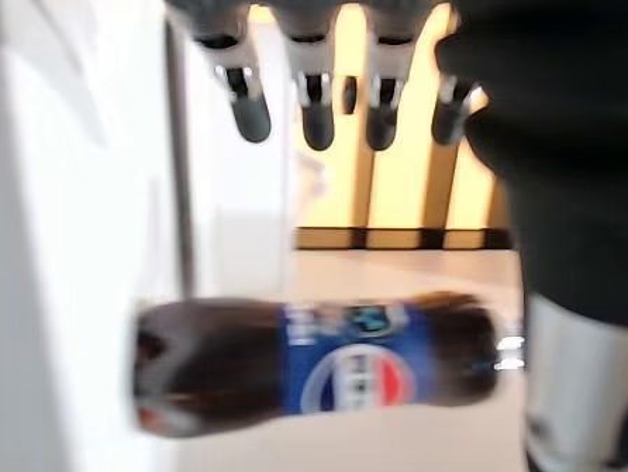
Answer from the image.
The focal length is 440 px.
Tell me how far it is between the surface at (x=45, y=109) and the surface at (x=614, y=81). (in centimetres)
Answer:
around 15.0 centimetres
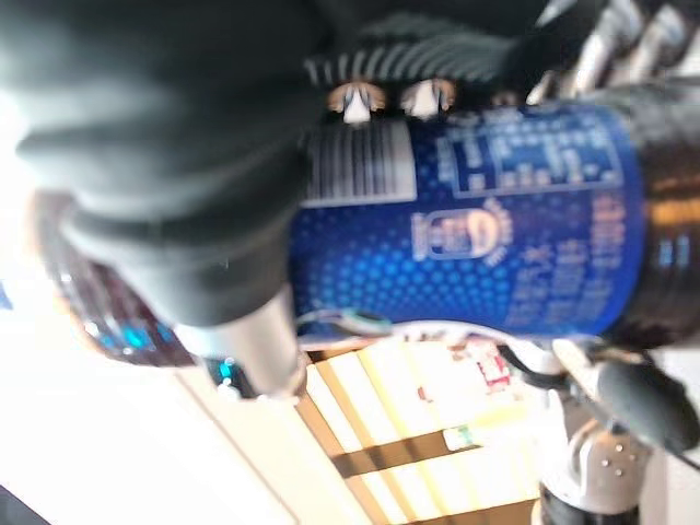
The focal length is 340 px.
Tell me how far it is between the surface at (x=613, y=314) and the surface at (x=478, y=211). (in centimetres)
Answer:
around 4.3 centimetres
